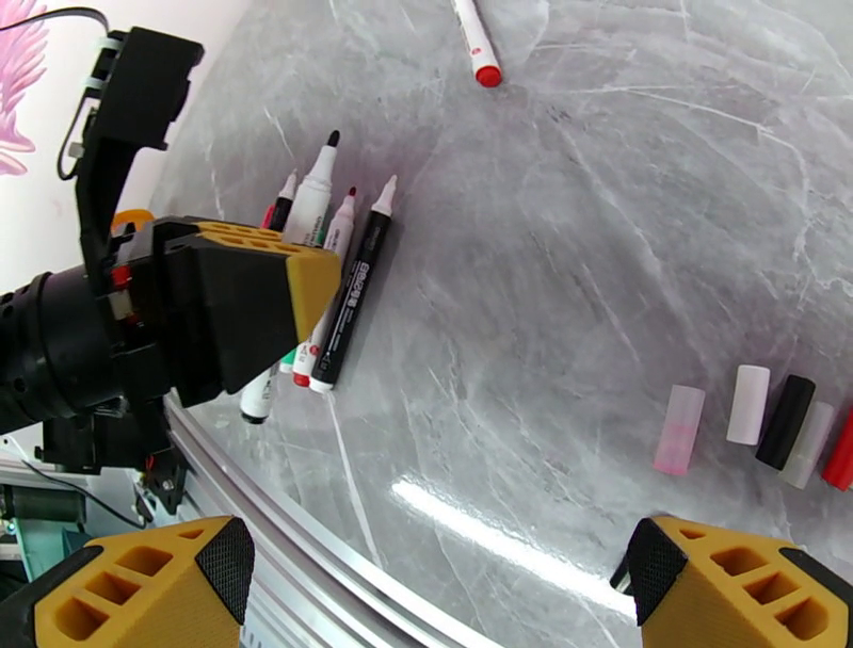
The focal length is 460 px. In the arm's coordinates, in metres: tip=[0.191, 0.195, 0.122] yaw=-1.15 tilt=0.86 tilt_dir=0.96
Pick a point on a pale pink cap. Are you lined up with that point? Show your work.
Pale pink cap: at (673, 455)
Where the gripper would land if lowered straight down: (579, 485)
Gap right in the picture ≈ 0.044 m
Gap up in the picture ≈ 0.012 m
Picture right, in the arm's axes = (cos(yaw), sin(yaw)) = (cos(-1.15), sin(-1.15)) = (0.408, -0.913)
Picture up, in the arm's axes = (-sin(yaw), cos(yaw)) = (0.913, 0.408)
Move = gap right * picture right + gap up * picture up = 0.044 * (0.408, -0.913) + 0.012 * (0.913, 0.408) = (0.029, -0.035) m
Goal = tip + move = (0.191, 0.195) + (0.029, -0.035) = (0.220, 0.160) m
Length of the move = sqrt(0.029^2 + (-0.035)^2) = 0.045 m
Lined up (within 0.02 m)? 0.045 >= 0.02, so no
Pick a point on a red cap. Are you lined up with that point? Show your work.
Red cap: at (489, 77)
Where the gripper would land if lowered straight down: (579, 485)
Gap right in the picture ≈ -0.026 m
Gap up in the picture ≈ 0.228 m
Picture right, in the arm's axes = (cos(yaw), sin(yaw)) = (cos(-1.15), sin(-1.15)) = (0.408, -0.913)
Picture up, in the arm's axes = (-sin(yaw), cos(yaw)) = (0.913, 0.408)
Move = gap right * picture right + gap up * picture up = -0.026 * (0.408, -0.913) + 0.228 * (0.913, 0.408) = (0.198, 0.117) m
Goal = tip + move = (0.191, 0.195) + (0.198, 0.117) = (0.389, 0.312) m
Length of the move = sqrt(0.198^2 + 0.117^2) = 0.230 m
Lined up (within 0.02 m)? 0.230 >= 0.02, so no
